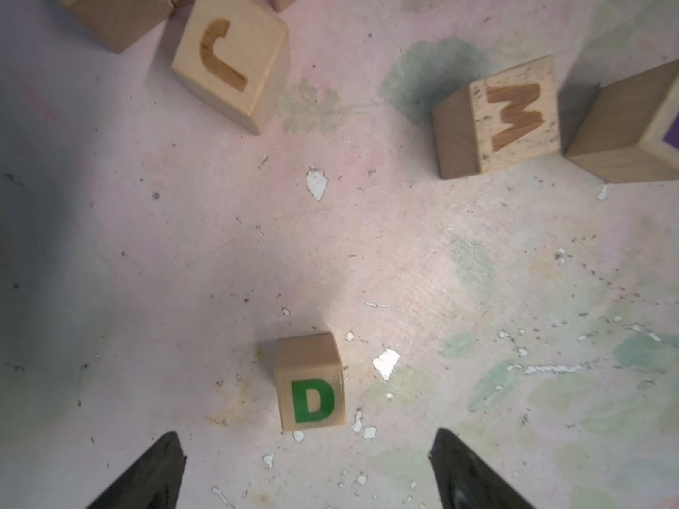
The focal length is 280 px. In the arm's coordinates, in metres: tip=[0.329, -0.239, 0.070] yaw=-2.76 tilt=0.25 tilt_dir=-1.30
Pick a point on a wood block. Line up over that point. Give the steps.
Wood block: pixel (308, 368)
Spot straight below the gripper: (304, 386)
Offset right in the image ≈ 0.002 m
Offset up in the image ≈ 0.008 m
Image right, in the arm's axes = (cos(yaw), sin(yaw)) = (cos(-2.76), sin(-2.76)) = (-0.928, -0.372)
Image up, in the arm's axes = (-sin(yaw), cos(yaw)) = (0.372, -0.928)
Move = offset right × image right + offset up × image up = 0.002 × (-0.928, -0.372) + 0.008 × (0.372, -0.928) = (0.001, -0.008) m
Target = tip + move = (0.329, -0.239) + (0.001, -0.008) = (0.330, -0.247) m
Length of the move = √(0.001² + (-0.008)²) = 0.008 m
Lined up already (within 0.02 m)? 0.008 < 0.02, so yes
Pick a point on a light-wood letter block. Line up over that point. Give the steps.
Light-wood letter block: pixel (118, 22)
Spot straight below the gripper: (304, 386)
Offset right in the image ≈ -0.063 m
Offset up in the image ≈ 0.128 m
Image right, in the arm's axes = (cos(yaw), sin(yaw)) = (cos(-2.76), sin(-2.76)) = (-0.928, -0.372)
Image up, in the arm's axes = (-sin(yaw), cos(yaw)) = (0.372, -0.928)
Move = offset right × image right + offset up × image up = -0.063 × (-0.928, -0.372) + 0.128 × (0.372, -0.928) = (0.106, -0.095) m
Target = tip + move = (0.329, -0.239) + (0.106, -0.095) = (0.435, -0.334) m
Length of the move = √(0.106² + (-0.095)²) = 0.142 m
Lined up already (within 0.02 m)? 0.142 ≥ 0.02, so no
